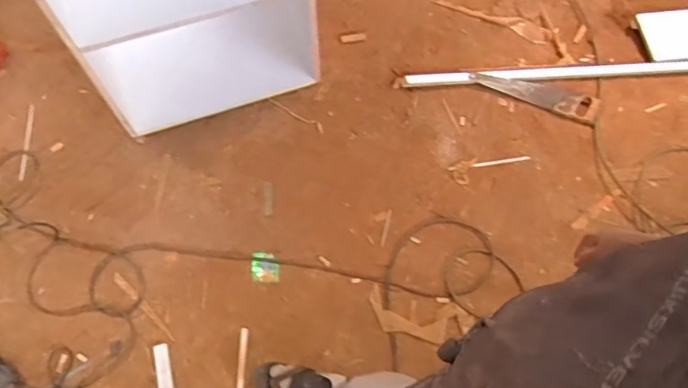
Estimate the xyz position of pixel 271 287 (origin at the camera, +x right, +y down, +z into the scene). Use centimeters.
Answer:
(-18.7, 24.0, 137.1)

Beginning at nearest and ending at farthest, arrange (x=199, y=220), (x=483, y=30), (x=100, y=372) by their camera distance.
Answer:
1. (x=100, y=372)
2. (x=199, y=220)
3. (x=483, y=30)

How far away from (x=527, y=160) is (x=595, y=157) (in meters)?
0.203

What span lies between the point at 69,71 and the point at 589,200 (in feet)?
5.267

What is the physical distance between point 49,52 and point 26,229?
632mm

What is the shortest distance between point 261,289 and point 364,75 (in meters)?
0.718

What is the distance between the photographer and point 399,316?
1328 millimetres

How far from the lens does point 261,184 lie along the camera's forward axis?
1480 millimetres

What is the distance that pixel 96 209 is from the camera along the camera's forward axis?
1.456 metres

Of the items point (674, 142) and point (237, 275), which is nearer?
point (237, 275)

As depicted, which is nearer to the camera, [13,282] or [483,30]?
[13,282]

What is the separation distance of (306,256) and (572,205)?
2.450ft

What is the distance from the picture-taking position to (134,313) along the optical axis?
4.420 ft

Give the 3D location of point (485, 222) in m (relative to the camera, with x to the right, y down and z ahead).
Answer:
(0.383, 0.076, 1.434)

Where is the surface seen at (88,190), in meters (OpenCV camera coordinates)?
(-0.709, -0.010, 1.476)

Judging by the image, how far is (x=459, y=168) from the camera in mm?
1494

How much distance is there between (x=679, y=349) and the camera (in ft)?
0.707

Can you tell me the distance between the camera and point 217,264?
1.401 m

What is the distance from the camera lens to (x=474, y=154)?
1544 millimetres

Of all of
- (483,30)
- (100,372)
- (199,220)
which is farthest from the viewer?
(483,30)

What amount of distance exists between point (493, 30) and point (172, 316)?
128.3cm

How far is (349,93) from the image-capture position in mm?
1606
